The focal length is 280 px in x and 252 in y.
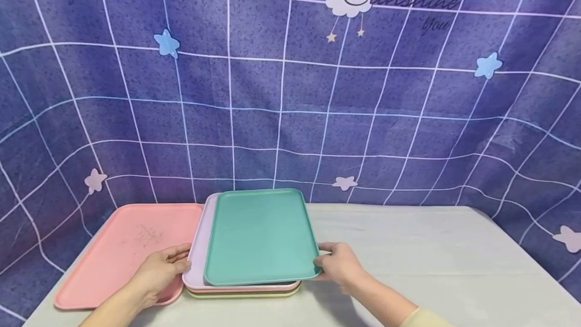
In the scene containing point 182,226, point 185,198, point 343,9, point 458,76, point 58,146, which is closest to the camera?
point 343,9

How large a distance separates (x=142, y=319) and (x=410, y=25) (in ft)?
2.428

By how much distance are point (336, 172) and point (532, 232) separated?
0.461 metres

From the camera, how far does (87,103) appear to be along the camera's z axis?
1.890 feet

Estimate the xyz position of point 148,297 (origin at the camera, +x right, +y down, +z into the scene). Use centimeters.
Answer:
(-21.8, 22.9, 41.9)

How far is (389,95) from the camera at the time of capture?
605 millimetres

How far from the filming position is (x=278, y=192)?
0.744 meters

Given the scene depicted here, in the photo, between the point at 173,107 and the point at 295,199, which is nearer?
the point at 173,107

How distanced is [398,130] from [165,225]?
60.6cm

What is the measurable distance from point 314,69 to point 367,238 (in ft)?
1.411

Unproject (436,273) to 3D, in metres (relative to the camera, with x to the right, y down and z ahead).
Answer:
(0.291, 0.243, 0.562)

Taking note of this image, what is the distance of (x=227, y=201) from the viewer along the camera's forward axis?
70.0 cm

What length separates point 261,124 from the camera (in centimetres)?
61.3

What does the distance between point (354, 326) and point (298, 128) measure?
0.430m

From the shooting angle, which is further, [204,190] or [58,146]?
[204,190]

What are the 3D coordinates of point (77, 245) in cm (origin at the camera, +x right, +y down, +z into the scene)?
(-47.1, 19.9, 60.2)

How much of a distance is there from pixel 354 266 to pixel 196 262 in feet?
0.962

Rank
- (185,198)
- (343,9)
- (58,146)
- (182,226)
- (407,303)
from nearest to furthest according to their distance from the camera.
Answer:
(407,303)
(343,9)
(58,146)
(182,226)
(185,198)

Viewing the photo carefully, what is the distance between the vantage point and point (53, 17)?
477mm

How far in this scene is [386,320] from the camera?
1.273 feet

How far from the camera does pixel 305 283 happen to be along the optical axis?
532 millimetres

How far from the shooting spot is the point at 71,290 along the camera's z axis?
498mm

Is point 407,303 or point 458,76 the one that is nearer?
point 407,303
